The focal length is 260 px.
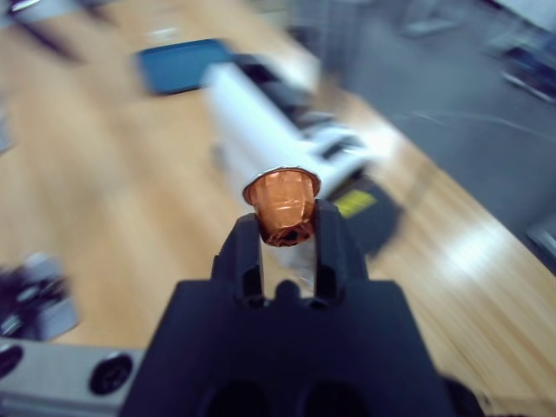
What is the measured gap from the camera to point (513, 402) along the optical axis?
0.35 m

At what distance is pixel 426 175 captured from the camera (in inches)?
21.35

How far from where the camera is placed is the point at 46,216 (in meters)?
0.41

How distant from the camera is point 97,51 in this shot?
620 millimetres

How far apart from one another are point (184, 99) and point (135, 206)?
282 millimetres

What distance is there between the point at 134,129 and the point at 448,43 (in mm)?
2999

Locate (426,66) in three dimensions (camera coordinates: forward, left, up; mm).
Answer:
(2127, -1178, 1282)

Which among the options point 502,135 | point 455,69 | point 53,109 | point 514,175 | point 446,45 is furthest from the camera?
point 446,45

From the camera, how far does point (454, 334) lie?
391 mm

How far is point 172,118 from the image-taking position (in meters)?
0.54

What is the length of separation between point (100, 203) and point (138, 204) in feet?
0.20

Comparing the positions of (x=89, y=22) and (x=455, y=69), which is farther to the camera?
(x=455, y=69)

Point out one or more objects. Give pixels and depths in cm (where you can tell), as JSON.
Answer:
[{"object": "machine", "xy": [278, 131], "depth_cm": 25.0}, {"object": "orange capsule", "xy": [283, 204]}]

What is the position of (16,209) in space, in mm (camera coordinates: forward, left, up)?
(405, 434, 18)

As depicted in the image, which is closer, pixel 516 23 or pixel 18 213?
pixel 18 213

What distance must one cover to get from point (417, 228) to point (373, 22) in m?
2.72

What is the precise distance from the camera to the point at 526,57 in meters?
2.18

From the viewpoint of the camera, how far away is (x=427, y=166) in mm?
554
